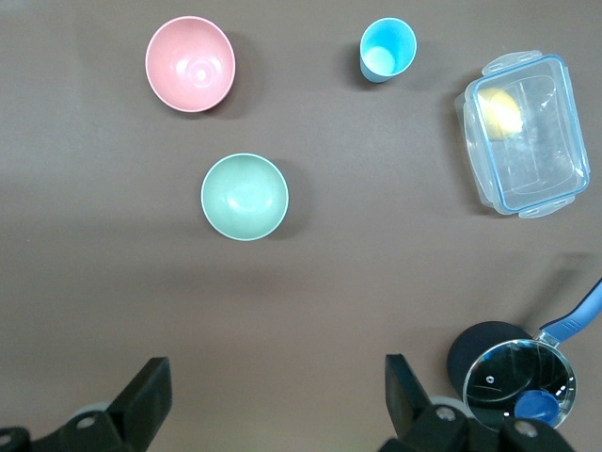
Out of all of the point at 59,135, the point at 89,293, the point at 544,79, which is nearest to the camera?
the point at 544,79

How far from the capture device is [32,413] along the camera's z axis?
2.262 feet

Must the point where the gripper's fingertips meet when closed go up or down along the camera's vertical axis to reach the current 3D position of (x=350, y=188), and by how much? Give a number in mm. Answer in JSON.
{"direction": "up", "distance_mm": 124}

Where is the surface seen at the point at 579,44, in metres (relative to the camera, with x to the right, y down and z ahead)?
(0.424, -0.280, 0.553)

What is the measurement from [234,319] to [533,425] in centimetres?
59.1

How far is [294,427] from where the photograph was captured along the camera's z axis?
673mm

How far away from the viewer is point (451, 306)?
62.7cm

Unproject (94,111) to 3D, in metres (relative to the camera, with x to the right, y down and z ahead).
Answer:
(-0.347, -0.193, 0.600)

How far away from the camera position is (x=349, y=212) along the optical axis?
1.999 ft

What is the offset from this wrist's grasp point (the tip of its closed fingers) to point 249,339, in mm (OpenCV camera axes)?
(-85, 140, 486)

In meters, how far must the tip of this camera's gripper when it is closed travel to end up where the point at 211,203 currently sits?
0.446

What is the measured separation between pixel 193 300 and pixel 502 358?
0.514 m

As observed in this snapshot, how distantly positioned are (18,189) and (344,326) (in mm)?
615

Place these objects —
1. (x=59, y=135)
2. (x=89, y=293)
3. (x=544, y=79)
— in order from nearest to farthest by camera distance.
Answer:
(x=544, y=79) → (x=59, y=135) → (x=89, y=293)

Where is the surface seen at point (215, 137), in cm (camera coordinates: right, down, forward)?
(-14.4, -14.8, 60.0)

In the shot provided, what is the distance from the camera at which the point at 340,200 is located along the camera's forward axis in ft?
1.991

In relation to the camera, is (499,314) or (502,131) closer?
(502,131)

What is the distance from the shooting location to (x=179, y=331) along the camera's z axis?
2.140ft

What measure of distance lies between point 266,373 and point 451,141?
0.511 meters

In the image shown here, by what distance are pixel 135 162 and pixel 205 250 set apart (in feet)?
0.620

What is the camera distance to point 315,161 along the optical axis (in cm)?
59.9

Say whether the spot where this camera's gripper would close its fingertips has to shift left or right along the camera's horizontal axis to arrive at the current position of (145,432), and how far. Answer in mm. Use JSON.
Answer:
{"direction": "left", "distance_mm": 44}

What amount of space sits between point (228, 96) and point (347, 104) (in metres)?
0.193

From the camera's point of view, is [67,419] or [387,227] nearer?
[387,227]

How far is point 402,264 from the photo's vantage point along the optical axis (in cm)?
61.9

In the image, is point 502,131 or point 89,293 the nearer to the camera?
point 502,131

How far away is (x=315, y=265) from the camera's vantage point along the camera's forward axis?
2.051 ft
